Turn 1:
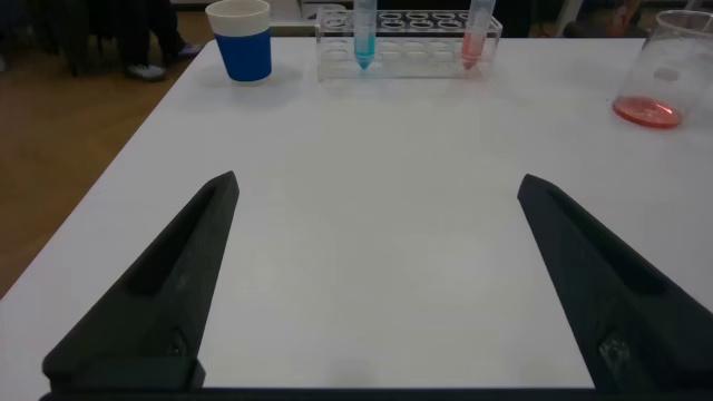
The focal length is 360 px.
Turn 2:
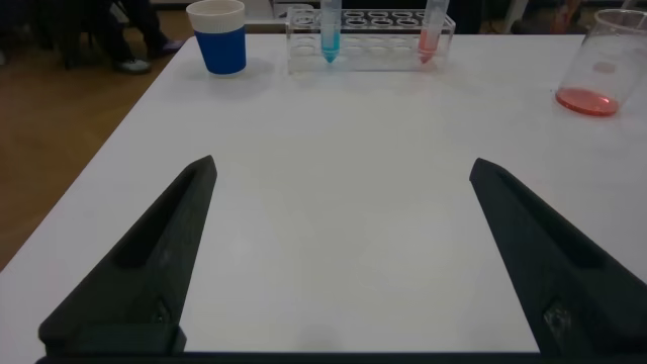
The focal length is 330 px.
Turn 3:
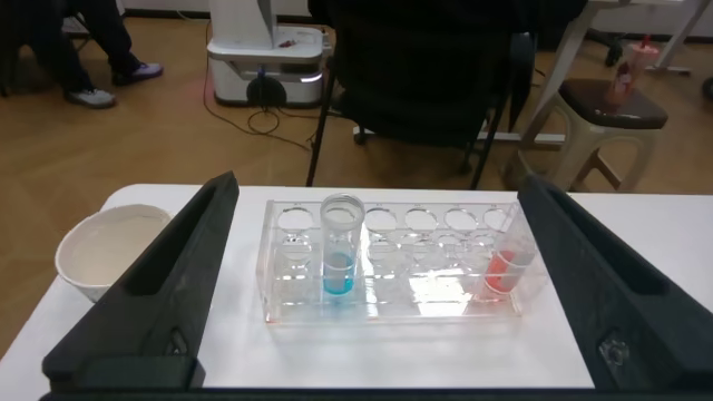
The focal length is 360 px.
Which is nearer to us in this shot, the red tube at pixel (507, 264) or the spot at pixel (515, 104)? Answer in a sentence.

I'd say the red tube at pixel (507, 264).

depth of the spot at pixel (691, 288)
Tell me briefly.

36.7 cm or so.

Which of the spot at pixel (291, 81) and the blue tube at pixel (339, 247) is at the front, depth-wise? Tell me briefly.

Looks like the blue tube at pixel (339, 247).

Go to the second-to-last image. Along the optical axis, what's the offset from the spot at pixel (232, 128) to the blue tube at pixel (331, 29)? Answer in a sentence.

It's 6.9 cm deeper.

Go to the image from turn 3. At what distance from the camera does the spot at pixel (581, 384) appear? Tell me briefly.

29.0 cm.

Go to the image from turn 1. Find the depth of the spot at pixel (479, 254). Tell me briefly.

Close to 27.6 cm.

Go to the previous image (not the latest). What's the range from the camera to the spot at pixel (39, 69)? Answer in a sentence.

The camera is 211.5 cm from the spot at pixel (39, 69).

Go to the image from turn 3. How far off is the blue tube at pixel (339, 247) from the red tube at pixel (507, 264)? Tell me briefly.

Somewhere around 14.1 cm.

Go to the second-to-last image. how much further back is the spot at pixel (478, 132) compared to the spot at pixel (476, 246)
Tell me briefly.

11.8 cm farther.

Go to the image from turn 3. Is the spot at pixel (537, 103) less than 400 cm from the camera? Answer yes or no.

yes

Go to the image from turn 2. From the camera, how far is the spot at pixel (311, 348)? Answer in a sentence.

It's about 20.7 cm away.

